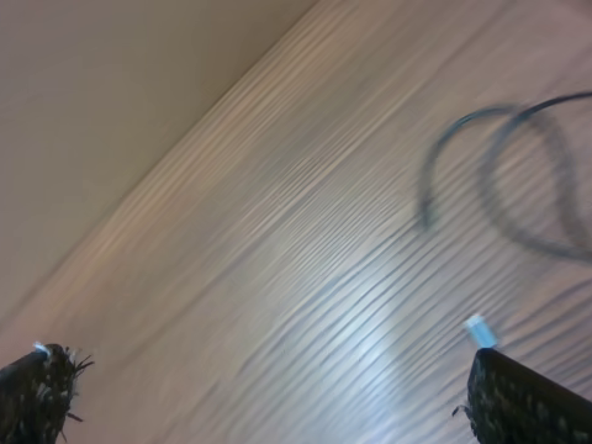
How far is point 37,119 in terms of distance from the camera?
0.352m

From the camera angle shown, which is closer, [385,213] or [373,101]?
[385,213]

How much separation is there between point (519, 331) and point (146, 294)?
374 mm

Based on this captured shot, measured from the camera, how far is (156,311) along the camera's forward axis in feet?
1.456

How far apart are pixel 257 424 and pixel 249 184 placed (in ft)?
0.798

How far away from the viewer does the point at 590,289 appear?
1.061 feet

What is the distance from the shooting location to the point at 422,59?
16.01 inches

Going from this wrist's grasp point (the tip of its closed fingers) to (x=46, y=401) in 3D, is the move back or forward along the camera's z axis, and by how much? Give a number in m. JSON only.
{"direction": "back", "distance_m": 0.017}

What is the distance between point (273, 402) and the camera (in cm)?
38.1

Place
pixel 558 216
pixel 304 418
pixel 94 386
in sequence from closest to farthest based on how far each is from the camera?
pixel 558 216, pixel 304 418, pixel 94 386

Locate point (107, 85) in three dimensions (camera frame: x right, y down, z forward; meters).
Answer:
(-0.181, -0.131, 0.374)

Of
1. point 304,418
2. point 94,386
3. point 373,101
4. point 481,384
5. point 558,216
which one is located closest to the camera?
point 481,384

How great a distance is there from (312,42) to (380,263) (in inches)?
10.23

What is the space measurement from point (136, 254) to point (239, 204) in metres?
0.145

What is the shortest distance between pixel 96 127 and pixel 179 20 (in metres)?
0.136

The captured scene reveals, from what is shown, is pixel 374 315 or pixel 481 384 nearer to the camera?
pixel 481 384

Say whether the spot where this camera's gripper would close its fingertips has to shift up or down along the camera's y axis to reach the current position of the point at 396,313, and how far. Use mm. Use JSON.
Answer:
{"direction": "down", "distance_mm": 48}

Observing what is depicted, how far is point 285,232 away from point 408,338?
0.154 metres

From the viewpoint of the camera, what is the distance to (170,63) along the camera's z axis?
401 mm

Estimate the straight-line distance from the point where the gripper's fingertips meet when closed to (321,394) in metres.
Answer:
0.303

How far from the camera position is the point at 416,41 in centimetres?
41.3

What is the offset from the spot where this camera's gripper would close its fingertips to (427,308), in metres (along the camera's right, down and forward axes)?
(0.120, 0.042, 0.262)

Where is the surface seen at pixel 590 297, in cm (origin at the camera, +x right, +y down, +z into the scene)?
(23.0, 5.9, 32.2)

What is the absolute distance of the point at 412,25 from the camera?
0.418 meters

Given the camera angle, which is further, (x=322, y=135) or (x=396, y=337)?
(x=322, y=135)

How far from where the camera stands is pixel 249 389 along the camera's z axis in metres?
0.391

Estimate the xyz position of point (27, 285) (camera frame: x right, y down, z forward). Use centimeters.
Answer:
(-34.6, 8.2, 49.6)
